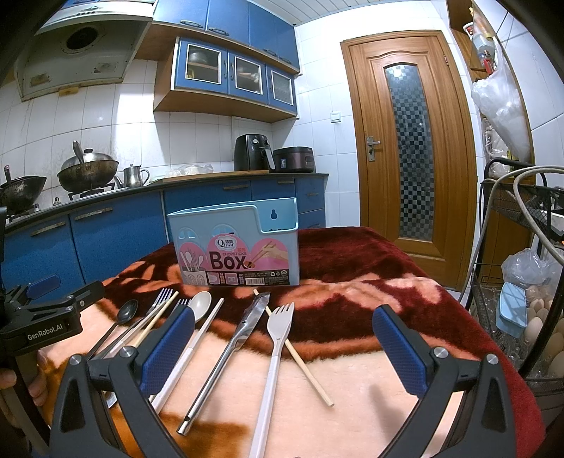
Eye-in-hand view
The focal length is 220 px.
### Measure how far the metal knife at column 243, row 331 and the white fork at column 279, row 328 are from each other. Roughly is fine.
0.03 metres

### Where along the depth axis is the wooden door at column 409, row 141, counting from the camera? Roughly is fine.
1.15 metres

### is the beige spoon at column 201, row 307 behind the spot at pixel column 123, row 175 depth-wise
nope

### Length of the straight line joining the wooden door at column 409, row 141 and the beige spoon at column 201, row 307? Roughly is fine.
1.52 metres

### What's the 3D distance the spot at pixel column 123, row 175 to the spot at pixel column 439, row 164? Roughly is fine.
1.92 metres

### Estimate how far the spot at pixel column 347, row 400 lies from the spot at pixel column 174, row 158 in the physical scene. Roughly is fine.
1.45 metres

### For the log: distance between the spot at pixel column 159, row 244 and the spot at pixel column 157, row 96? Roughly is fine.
0.95 metres

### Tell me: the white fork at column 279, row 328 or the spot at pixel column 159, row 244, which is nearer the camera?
the white fork at column 279, row 328

